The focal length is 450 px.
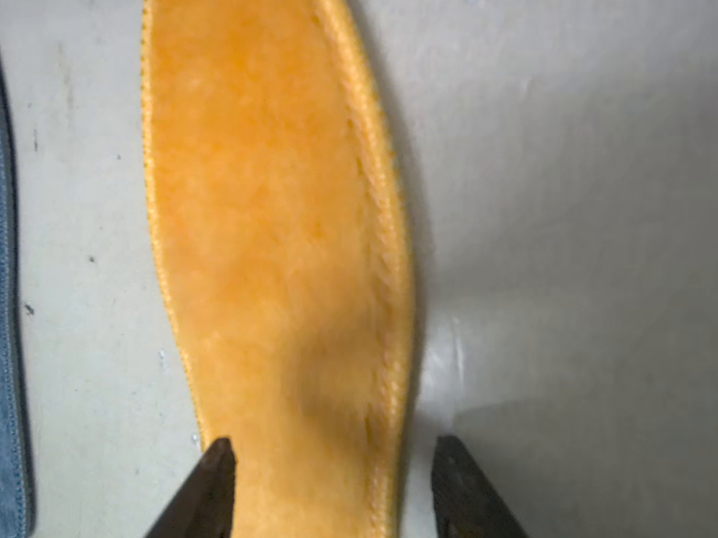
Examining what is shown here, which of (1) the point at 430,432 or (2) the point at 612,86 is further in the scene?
(1) the point at 430,432

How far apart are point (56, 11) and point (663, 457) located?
0.650 ft

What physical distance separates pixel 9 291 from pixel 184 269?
0.117 m

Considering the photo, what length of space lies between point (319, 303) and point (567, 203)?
0.182 ft

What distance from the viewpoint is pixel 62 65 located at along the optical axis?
0.143 metres

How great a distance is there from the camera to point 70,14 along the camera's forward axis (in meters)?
0.136

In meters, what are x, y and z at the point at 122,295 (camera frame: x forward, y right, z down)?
(0.150, -0.079, 0.008)

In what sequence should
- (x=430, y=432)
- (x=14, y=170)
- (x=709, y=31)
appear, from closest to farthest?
(x=709, y=31) → (x=430, y=432) → (x=14, y=170)

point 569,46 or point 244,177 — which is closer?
point 569,46

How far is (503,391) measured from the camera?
96 millimetres

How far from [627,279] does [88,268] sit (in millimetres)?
161

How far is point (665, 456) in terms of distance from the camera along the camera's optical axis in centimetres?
8.5

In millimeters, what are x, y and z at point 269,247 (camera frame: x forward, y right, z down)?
(109, -22, -5)

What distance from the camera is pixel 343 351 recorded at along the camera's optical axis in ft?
0.350

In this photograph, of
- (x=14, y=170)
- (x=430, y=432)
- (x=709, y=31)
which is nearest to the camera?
(x=709, y=31)

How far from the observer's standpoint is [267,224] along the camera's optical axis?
0.354ft

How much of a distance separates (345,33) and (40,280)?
0.522 ft

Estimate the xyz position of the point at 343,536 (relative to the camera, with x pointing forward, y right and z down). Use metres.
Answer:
(0.116, -0.004, 0.059)

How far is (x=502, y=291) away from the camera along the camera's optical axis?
0.091 m

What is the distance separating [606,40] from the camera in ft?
0.242

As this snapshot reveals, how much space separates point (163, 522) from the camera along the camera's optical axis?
75 millimetres

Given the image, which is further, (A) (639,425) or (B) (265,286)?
(B) (265,286)
